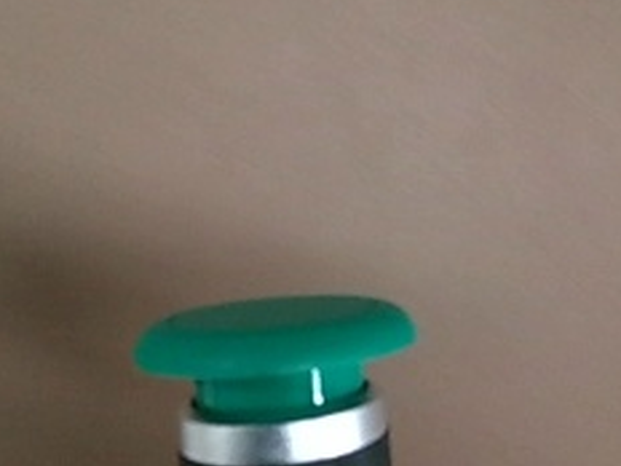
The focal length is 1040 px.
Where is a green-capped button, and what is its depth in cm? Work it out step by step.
Location: (277, 357)
Edge pixels: (141, 369), (395, 352)
Size in the image = √((395 − 141)² + (369 − 352)²) = 255 px
Physical size ≈ 3.5 cm
Distance = focal length × physical size / size in the image = 1040 × 3.5 / 255 = 14.3 cm
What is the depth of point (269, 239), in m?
0.342
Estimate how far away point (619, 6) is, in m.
0.348
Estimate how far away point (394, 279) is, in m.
0.348
